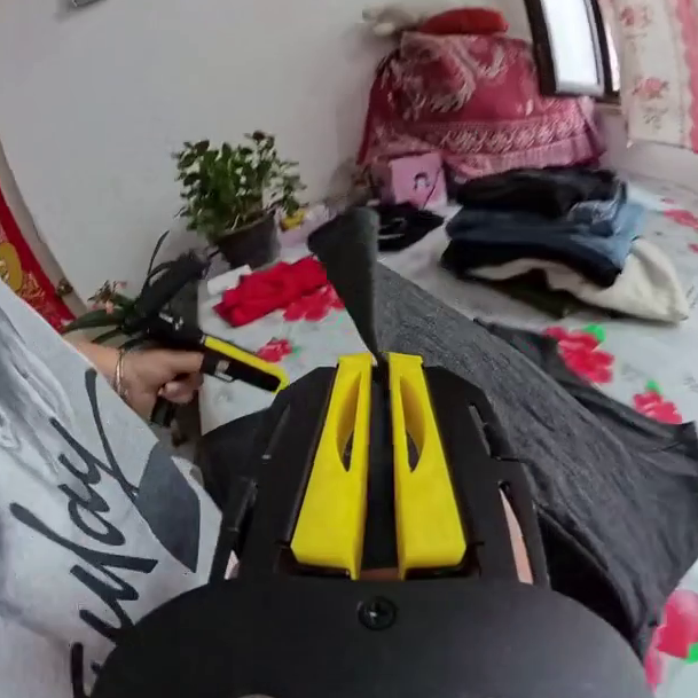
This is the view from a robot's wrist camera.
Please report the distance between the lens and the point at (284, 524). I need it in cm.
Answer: Close to 6.2 centimeters.
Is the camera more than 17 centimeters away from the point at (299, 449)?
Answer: No
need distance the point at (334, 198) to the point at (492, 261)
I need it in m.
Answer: About 1.066 meters, straight-line.
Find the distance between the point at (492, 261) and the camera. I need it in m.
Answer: The camera is 0.590 meters from the point at (492, 261).
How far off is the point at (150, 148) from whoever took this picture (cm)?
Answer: Roughly 103.5 centimeters from the viewpoint.
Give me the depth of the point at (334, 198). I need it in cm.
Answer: The point at (334, 198) sits about 143.9 centimeters away.
